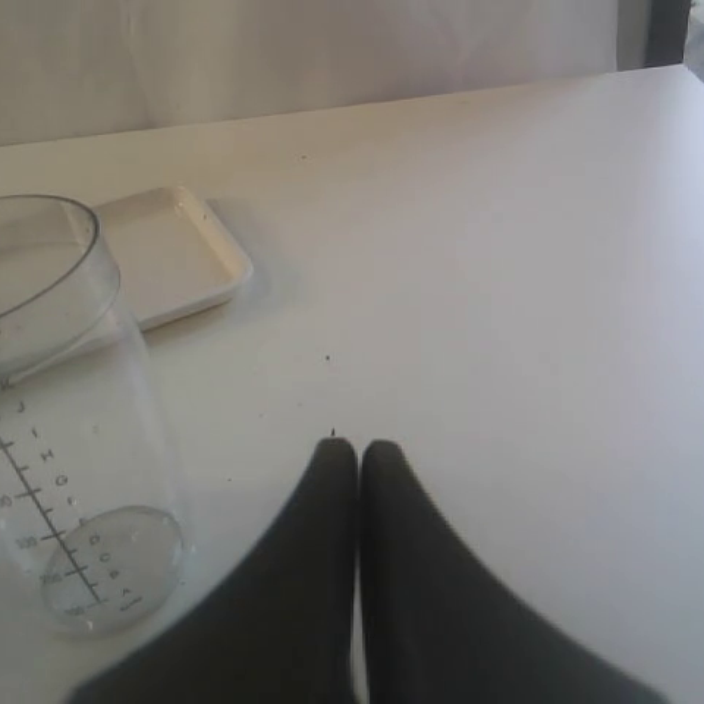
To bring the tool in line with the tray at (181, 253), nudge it left.
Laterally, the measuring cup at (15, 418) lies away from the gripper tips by 0.10 metres to the left.
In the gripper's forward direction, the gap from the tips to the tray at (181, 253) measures 0.41 metres.
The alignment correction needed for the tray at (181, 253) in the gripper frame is 0.12 metres to the left and 0.06 metres down.
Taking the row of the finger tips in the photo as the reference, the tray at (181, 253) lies above it.
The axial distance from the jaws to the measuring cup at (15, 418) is 0.09 metres.
